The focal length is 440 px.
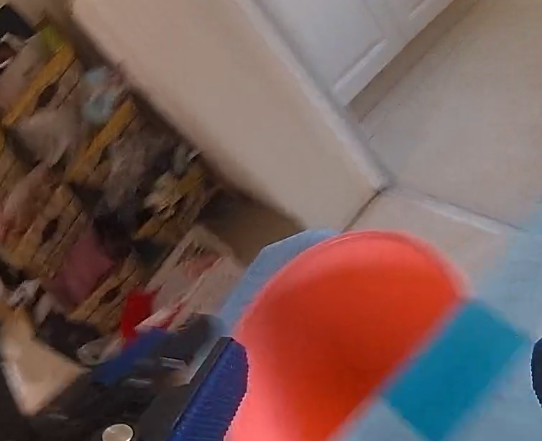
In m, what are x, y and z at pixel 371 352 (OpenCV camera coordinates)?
(0.099, 0.136, 0.433)

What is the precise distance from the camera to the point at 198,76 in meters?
0.854

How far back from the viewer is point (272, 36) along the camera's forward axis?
86.8 centimetres

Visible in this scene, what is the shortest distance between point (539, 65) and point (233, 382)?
1.297 m

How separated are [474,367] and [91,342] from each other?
1.436m

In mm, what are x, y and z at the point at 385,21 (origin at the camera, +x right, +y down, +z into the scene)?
(340, -648, 1302)

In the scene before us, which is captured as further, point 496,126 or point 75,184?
point 75,184

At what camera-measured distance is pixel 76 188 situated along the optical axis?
1.273 metres

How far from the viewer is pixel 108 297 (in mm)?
1308

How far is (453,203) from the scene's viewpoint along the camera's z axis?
959 mm

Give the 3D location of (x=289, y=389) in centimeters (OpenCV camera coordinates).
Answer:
(1.1, 15.4, 38.8)

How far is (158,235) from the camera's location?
136.0 centimetres

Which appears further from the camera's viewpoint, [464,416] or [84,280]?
[84,280]

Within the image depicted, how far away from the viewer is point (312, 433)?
0.393 meters

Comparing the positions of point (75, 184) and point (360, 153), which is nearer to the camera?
point (360, 153)

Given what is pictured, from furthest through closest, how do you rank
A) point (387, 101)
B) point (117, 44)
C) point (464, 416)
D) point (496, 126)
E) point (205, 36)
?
point (387, 101)
point (496, 126)
point (117, 44)
point (205, 36)
point (464, 416)

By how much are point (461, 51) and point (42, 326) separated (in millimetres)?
1730

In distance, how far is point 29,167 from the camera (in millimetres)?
1253

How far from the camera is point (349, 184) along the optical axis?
1106 millimetres

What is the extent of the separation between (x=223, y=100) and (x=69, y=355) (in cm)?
105.8

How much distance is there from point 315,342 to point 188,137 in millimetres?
971

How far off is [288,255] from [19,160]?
115.8 centimetres

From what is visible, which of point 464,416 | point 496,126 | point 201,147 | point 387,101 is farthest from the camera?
point 387,101
